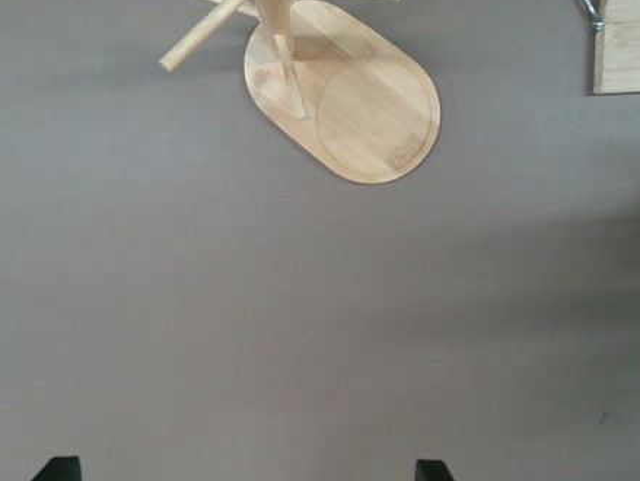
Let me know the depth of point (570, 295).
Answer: 0.639 m.
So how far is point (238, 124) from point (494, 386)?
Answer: 0.411 m.
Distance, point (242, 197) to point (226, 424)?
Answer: 0.266 m.
